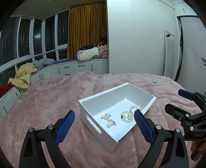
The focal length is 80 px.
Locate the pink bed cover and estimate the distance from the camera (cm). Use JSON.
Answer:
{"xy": [51, 98], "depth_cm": 45.6}

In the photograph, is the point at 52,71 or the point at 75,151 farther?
the point at 52,71

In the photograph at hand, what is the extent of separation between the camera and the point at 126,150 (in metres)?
0.201

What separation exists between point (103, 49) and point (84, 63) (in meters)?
0.492

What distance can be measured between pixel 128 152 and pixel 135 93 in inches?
11.77

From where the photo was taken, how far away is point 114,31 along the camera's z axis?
97.9 cm

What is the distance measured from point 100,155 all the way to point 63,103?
0.923 feet

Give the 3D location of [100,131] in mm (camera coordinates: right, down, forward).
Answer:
(-9, 111, 191)

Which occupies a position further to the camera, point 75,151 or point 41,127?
point 41,127

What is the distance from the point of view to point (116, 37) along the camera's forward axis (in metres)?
1.032

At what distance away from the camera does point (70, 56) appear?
6.321ft

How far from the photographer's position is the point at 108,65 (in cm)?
143.0

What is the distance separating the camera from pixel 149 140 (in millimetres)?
61

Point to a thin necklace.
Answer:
[154,81]

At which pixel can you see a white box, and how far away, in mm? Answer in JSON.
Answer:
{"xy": [129, 89], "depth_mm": 431}

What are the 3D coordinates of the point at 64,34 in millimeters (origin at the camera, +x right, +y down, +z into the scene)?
(-1164, -1590, 1692)

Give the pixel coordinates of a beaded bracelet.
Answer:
(126, 116)

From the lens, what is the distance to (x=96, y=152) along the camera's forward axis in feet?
0.634

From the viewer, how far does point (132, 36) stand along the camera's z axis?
103.2 centimetres

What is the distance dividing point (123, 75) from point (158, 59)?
107.7 centimetres

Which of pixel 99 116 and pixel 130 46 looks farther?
pixel 130 46
